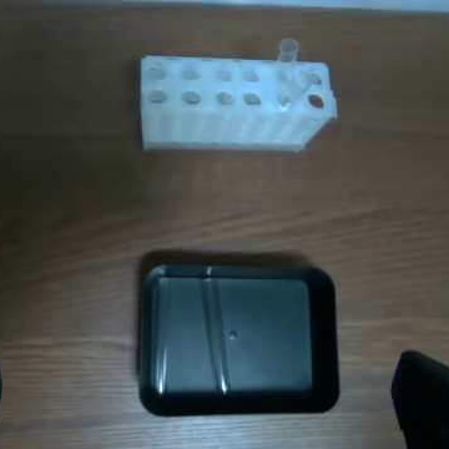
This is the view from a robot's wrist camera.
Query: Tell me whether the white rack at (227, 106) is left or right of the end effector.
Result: Right
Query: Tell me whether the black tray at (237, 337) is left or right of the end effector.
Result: Right
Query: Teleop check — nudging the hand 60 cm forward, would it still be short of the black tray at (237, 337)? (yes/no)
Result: No
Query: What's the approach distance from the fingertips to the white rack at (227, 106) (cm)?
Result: 30.8 cm
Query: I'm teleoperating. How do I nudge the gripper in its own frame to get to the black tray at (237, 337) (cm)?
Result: Right by 2.9 cm, down by 20.9 cm and forward by 24.6 cm
